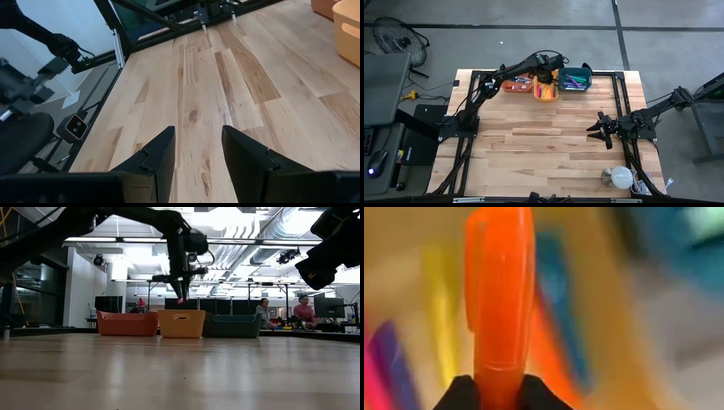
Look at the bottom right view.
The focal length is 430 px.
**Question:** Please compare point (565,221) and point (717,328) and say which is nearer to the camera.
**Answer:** point (565,221)

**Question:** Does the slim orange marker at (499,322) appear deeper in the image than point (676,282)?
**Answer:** No.

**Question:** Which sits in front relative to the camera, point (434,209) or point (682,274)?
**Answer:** point (434,209)

